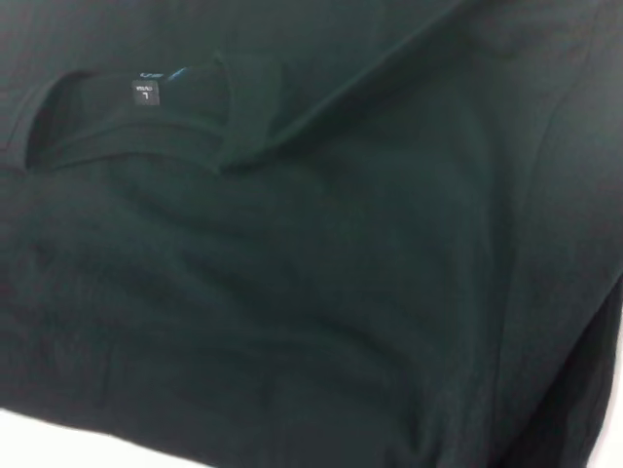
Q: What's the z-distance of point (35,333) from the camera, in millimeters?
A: 324 millimeters.
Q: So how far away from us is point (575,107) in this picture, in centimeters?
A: 25.8 centimeters.
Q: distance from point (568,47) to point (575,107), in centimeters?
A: 2.9 centimeters.
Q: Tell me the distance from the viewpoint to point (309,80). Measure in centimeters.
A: 31.9 centimeters.
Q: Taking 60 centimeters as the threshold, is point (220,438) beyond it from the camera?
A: Nope.
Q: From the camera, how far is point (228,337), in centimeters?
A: 27.8 centimeters.
